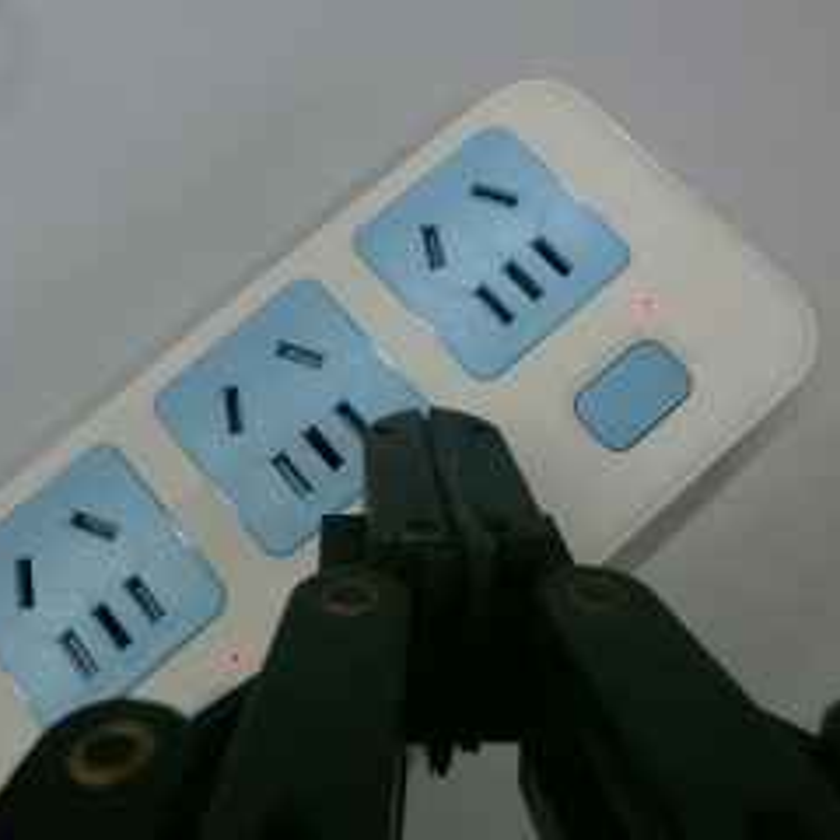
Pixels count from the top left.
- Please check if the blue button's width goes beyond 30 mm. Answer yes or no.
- no
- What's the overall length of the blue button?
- around 18 mm
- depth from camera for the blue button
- around 119 mm
